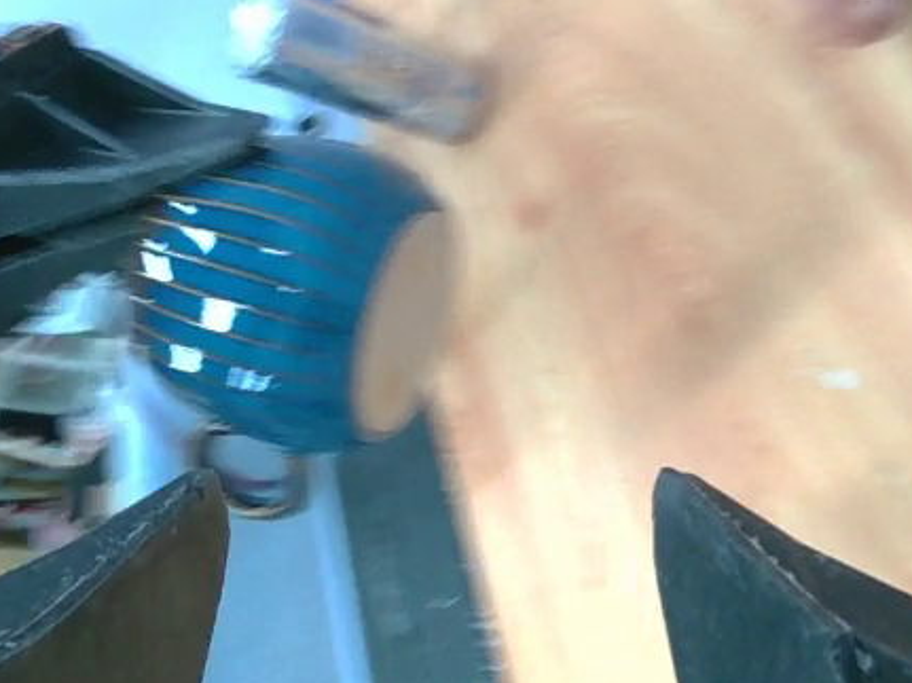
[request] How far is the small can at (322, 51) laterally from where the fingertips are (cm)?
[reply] 5.6 to the left
